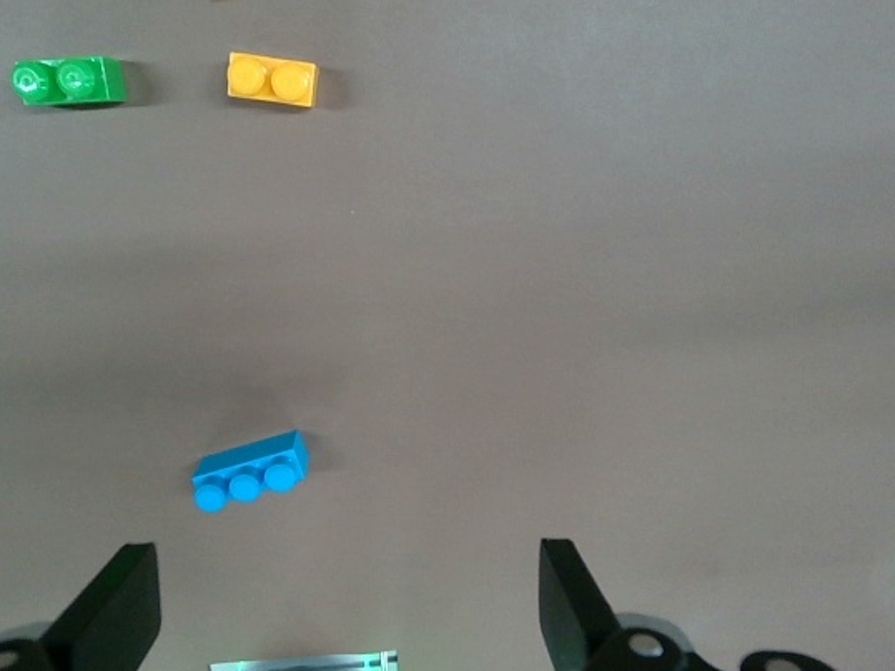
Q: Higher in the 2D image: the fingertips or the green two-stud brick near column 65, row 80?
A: The green two-stud brick near column 65, row 80.
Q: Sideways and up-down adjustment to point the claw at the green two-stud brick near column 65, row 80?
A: Left by 0.222 metres, then up by 0.197 metres.
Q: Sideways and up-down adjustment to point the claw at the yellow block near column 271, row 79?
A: Left by 0.078 metres, then up by 0.201 metres.
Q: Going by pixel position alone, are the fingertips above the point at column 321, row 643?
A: Yes.
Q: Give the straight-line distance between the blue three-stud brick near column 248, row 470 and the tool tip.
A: Approximately 0.414 metres.
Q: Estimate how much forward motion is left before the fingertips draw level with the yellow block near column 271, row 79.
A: Approximately 0.319 metres.
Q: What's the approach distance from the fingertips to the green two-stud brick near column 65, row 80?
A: Approximately 0.306 metres.
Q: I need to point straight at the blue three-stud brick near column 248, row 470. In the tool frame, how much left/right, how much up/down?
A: Left by 0.114 metres, then down by 0.111 metres.
